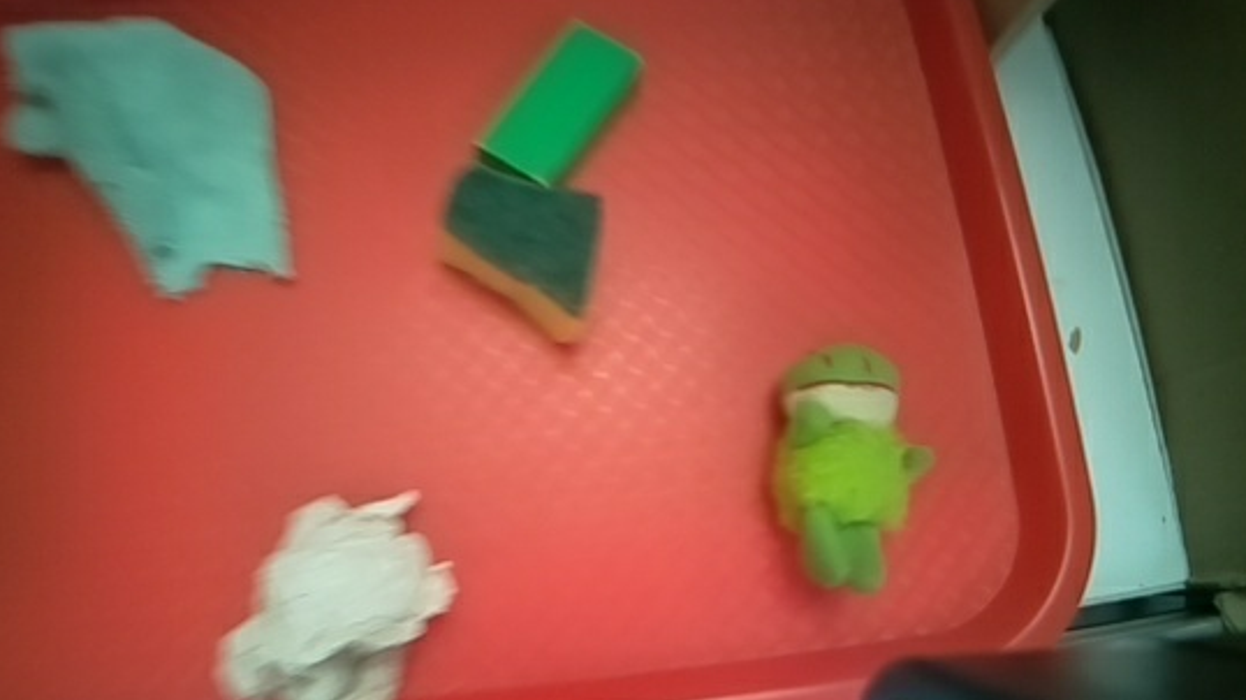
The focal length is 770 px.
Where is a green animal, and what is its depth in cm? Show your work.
Location: (846, 467)
Edge pixels: (843, 586), (863, 348)
Size in pixels = sqrt((863 - 843)^2 + (586 - 348)^2) = 239 px
Actual size: about 7.1 cm
Distance = focal length * actual size / size in pixels = 770 * 7.1 / 239 = 22.9 cm
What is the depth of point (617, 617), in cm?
24.3
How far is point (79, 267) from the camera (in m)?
0.249
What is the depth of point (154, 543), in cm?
23.8
